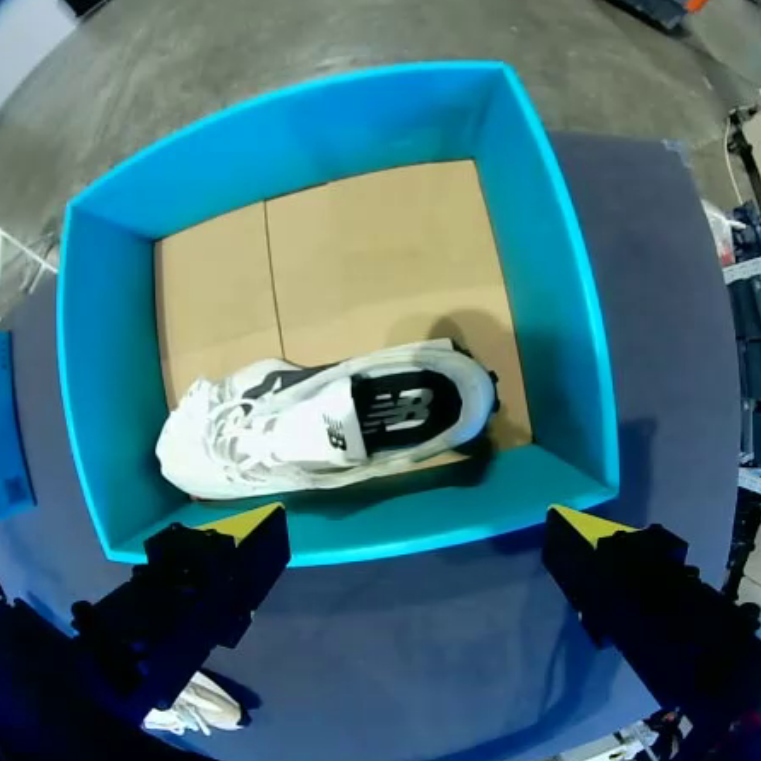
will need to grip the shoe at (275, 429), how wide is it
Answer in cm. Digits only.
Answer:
8.0
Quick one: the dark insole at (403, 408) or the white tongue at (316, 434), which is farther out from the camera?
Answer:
dark insole
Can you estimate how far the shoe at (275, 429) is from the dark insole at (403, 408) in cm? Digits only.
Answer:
9.6
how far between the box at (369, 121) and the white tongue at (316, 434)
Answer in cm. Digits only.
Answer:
23.8
